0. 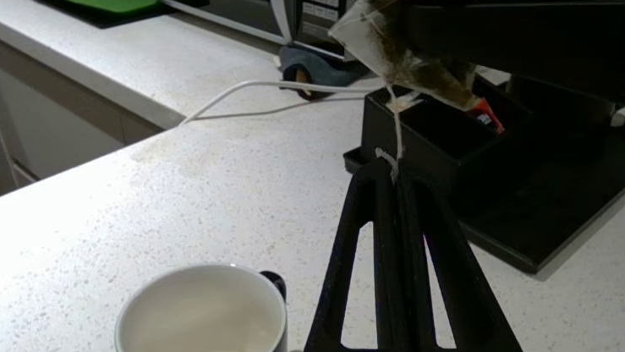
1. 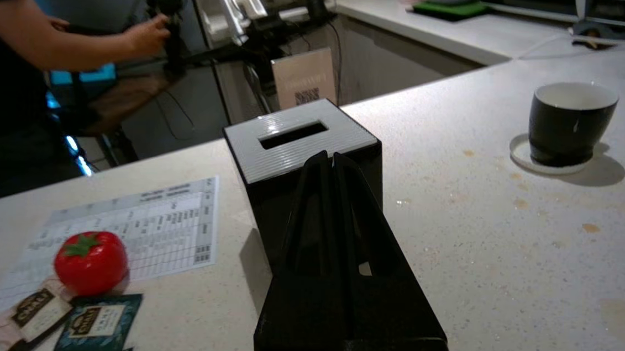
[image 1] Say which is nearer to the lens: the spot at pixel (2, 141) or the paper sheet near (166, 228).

paper sheet near (166, 228)

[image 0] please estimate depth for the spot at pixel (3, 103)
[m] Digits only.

1.241

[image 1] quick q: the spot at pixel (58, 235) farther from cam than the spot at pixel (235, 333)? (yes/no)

Yes.

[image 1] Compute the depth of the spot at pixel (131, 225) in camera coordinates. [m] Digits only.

0.518

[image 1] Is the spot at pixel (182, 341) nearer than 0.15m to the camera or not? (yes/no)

No.

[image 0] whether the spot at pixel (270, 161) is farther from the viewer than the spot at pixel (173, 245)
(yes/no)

Yes.

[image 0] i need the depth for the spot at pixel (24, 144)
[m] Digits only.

1.250

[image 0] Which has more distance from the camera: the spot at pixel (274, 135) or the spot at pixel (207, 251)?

spot at pixel (274, 135)

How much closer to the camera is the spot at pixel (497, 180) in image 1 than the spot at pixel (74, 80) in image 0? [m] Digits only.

0.422

